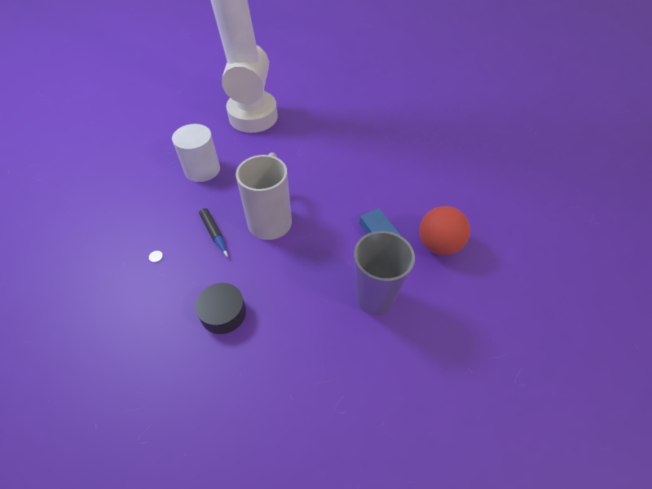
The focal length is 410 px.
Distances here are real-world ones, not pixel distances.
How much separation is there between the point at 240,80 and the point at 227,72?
0.071ft

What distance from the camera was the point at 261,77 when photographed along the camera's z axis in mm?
652

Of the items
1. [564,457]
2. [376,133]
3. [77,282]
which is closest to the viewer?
[564,457]

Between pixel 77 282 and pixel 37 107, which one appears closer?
pixel 77 282

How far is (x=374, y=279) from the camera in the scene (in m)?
0.436

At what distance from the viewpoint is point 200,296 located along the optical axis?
19.90 inches

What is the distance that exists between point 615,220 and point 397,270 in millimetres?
373

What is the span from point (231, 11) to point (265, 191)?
0.906 ft

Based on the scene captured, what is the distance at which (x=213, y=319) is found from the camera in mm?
488

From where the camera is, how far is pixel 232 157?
27.27 inches

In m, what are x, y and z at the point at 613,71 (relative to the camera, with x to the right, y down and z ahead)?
(0.597, -0.360, 0.855)

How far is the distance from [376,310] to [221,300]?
19.1 cm

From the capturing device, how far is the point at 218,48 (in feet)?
2.947

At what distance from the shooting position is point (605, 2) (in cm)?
104.2

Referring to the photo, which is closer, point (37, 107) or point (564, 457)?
point (564, 457)

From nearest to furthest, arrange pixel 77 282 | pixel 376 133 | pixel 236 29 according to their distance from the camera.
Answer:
pixel 77 282
pixel 236 29
pixel 376 133

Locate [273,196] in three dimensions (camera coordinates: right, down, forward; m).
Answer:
(-0.067, -0.062, 0.523)

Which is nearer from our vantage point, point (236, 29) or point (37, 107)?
point (236, 29)

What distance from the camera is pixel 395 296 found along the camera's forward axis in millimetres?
486

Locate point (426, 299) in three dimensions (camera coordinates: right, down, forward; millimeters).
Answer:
(131, 72, 535)

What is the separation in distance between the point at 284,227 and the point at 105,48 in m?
0.659

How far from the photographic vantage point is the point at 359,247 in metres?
0.464

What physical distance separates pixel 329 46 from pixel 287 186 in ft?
1.688
